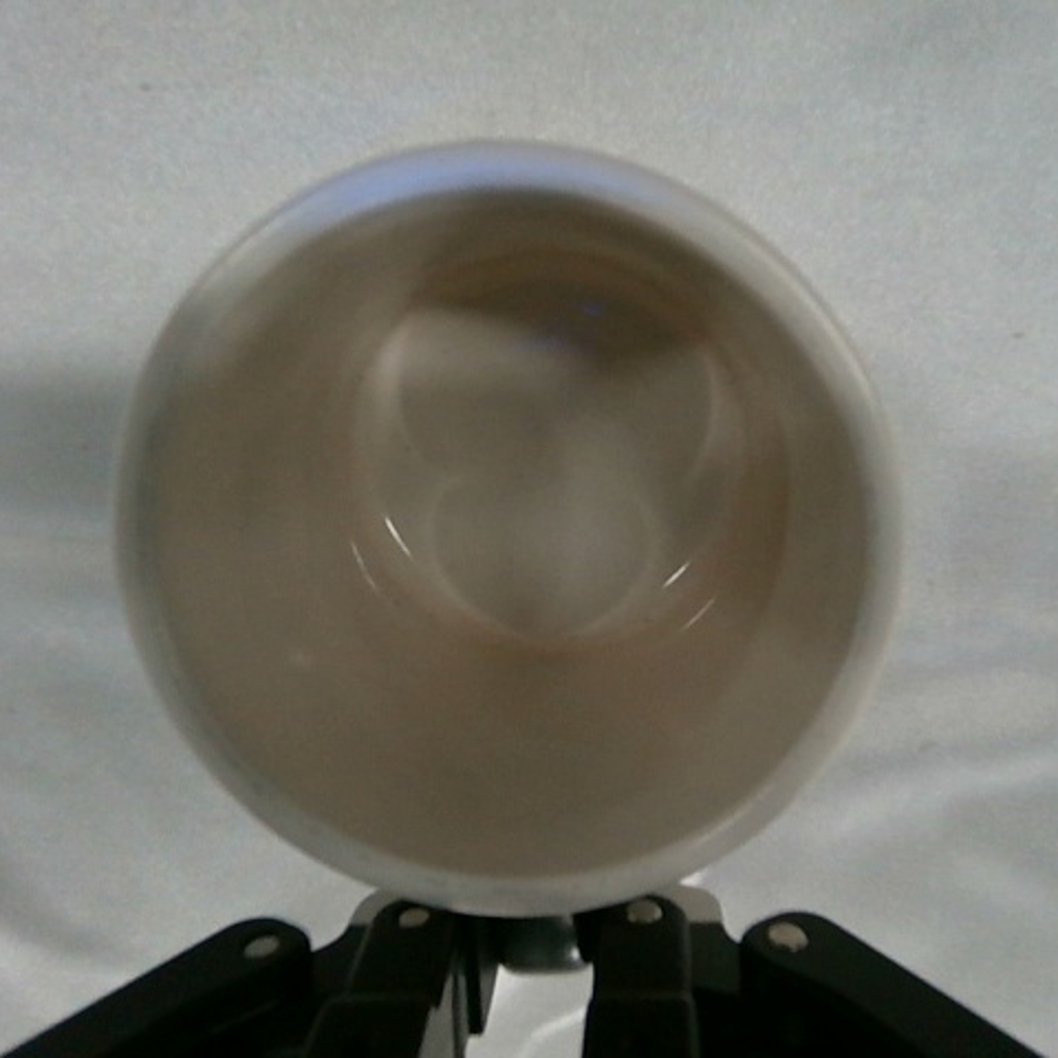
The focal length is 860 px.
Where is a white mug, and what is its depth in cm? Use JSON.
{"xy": [505, 505], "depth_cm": 17.8}
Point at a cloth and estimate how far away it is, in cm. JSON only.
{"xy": [1039, 203], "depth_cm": 18.1}
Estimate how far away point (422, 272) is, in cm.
14.6
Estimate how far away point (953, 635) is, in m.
0.20
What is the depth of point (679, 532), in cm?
17.7
